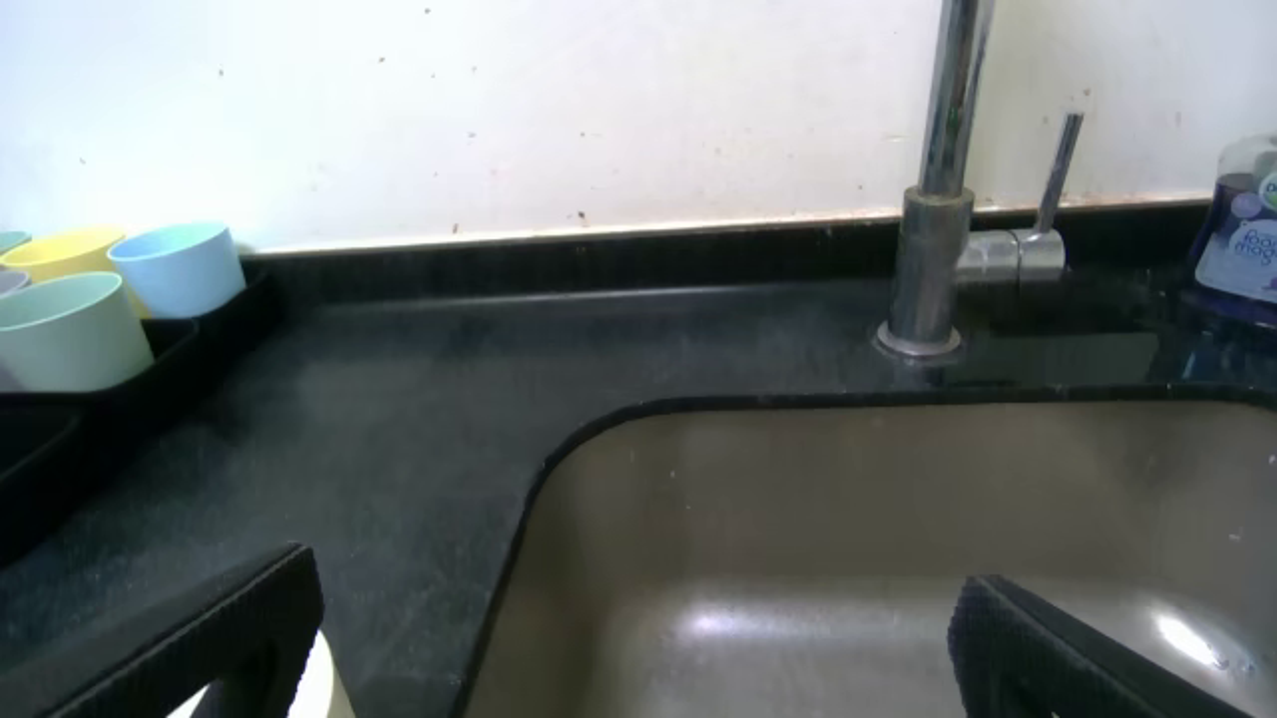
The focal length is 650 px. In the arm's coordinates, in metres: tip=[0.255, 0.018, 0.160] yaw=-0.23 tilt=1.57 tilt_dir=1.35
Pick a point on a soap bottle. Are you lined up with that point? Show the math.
Soap bottle: pixel (1234, 248)
Where the gripper would land if lowered vertically: below the image
Error right in the image: about 0.307 m
Error up in the image: about 0.300 m
Image right, in the arm's axes = (cos(yaw), sin(yaw)) = (cos(-0.23), sin(-0.23)) = (0.974, -0.228)
Image up, in the arm's axes = (-sin(yaw), cos(yaw)) = (0.228, 0.974)
Move = error right * image right + error up * image up = 0.307 * (0.974, -0.228) + 0.300 * (0.228, 0.974) = (0.367, 0.222) m
New position = tip + move = (0.255, 0.018) + (0.367, 0.222) = (0.622, 0.240) m
Length of the move = sqrt(0.367^2 + 0.222^2) = 0.429 m
Lined up (within 0.02 m)? 0.429 >= 0.02, so no
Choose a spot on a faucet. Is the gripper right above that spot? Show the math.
Faucet: pixel (946, 258)
Where the gripper would land if lowered vertically: below the image
Error right in the image: about 0.139 m
Error up in the image: about 0.274 m
Image right, in the arm's axes = (cos(yaw), sin(yaw)) = (cos(-0.23), sin(-0.23)) = (0.974, -0.228)
Image up, in the arm's axes = (-sin(yaw), cos(yaw)) = (0.228, 0.974)
Move = error right * image right + error up * image up = 0.139 * (0.974, -0.228) + 0.274 * (0.228, 0.974) = (0.198, 0.235) m
New position = tip + move = (0.255, 0.018) + (0.198, 0.235) = (0.453, 0.253) m
Length of the move = sqrt(0.198^2 + 0.235^2) = 0.307 m
Lined up (within 0.02 m)? 0.307 >= 0.02, so no
